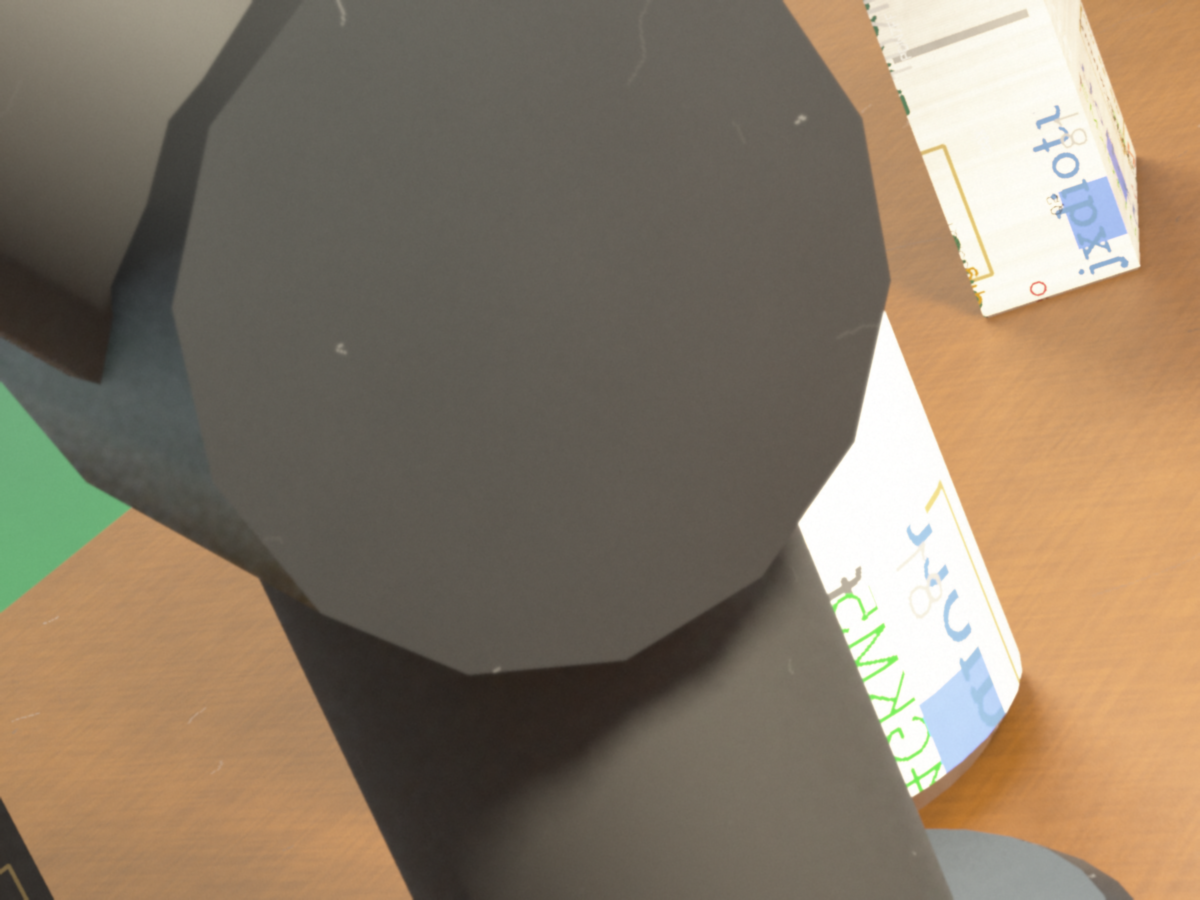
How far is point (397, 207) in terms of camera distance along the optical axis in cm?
31.4

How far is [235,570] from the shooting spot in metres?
0.768

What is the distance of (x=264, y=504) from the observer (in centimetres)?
31.2

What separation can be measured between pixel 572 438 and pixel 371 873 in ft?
0.871

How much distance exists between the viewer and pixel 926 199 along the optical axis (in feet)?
2.697

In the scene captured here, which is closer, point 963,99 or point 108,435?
point 108,435

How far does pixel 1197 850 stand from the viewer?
468mm

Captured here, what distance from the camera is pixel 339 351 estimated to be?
1.028ft

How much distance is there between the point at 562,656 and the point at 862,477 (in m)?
0.174

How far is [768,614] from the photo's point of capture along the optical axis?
0.359m

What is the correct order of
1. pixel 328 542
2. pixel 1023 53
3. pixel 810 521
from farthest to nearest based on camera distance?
1. pixel 1023 53
2. pixel 810 521
3. pixel 328 542

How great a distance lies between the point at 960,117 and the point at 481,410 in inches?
15.64

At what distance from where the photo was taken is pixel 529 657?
32.7 cm

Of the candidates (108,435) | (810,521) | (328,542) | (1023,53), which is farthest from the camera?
(1023,53)

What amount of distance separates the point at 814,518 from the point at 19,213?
200 millimetres

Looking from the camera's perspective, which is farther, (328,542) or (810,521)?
(810,521)

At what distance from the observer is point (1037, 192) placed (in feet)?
2.312

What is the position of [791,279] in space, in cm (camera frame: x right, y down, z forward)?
(2.1, -1.8, 33.4)

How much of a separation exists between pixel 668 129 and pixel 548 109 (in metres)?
0.014

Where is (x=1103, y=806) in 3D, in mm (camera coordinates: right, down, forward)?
(80, 56, 491)

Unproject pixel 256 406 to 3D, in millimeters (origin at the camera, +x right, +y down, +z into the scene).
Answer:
(-34, -4, 310)

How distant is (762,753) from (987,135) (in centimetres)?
36.7

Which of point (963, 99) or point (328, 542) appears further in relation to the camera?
point (963, 99)
